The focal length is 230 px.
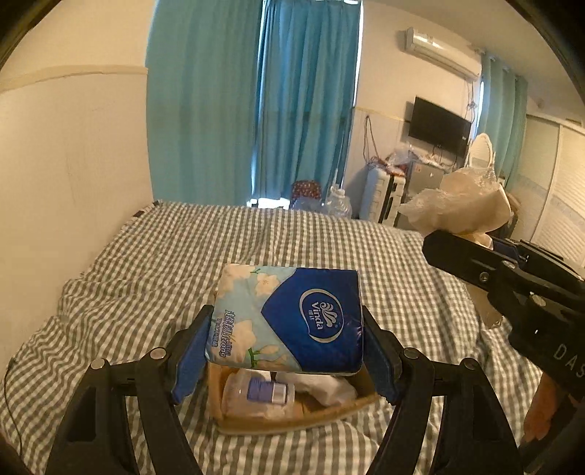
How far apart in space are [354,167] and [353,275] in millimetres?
2240

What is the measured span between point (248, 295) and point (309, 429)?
280 millimetres

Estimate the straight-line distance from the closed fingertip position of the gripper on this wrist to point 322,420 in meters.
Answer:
0.186

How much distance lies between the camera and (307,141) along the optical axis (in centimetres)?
208.7

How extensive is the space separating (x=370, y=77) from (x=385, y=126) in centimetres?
53.2

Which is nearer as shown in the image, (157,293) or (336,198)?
(157,293)

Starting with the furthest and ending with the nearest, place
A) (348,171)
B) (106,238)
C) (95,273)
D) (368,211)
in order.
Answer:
(348,171) > (368,211) > (106,238) > (95,273)

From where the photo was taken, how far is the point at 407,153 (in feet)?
5.676

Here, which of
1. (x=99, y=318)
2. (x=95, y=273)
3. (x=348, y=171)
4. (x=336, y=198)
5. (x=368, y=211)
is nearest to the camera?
(x=99, y=318)

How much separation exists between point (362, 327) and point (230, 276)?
2.52 inches

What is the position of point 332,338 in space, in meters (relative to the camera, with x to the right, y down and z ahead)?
(0.019, 0.034, 0.082)

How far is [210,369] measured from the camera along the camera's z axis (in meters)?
0.208

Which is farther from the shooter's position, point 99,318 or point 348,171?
point 348,171

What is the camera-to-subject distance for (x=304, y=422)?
0.189 m

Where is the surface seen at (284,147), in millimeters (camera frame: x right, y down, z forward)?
(7, -1045, 2111)

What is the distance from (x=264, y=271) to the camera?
0.102 m

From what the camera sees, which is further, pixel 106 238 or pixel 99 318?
pixel 106 238

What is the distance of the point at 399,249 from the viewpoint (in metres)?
0.575

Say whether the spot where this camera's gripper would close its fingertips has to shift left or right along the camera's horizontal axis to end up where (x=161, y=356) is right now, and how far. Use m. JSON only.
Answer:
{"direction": "left", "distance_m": 0.044}

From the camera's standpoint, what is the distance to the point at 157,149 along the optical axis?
71.6 cm

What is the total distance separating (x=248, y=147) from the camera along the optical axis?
74.97 inches

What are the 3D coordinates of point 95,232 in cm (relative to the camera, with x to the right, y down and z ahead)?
(-49.3, -4.8, 43.6)

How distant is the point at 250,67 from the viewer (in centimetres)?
141.4

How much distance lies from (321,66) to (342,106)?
472 millimetres

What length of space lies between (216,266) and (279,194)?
202.7 cm

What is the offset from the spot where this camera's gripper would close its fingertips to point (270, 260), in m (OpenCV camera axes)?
(-0.030, -0.013, 0.377)

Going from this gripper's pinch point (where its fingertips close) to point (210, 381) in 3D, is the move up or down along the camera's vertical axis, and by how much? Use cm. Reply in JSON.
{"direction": "down", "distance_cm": 10.1}
